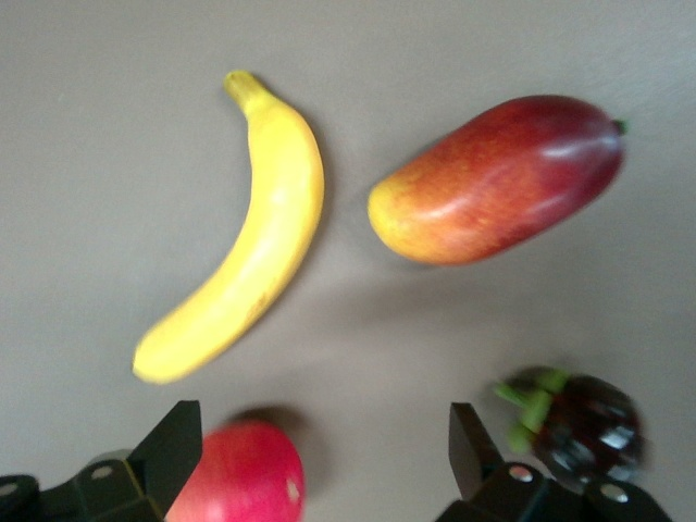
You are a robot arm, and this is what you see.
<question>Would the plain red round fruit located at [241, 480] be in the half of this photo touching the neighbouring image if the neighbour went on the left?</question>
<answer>yes</answer>
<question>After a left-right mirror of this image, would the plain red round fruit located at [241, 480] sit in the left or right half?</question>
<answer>right</answer>
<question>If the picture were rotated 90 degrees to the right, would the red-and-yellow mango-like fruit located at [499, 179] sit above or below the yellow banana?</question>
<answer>below</answer>
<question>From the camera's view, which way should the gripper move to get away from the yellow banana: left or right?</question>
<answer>right</answer>
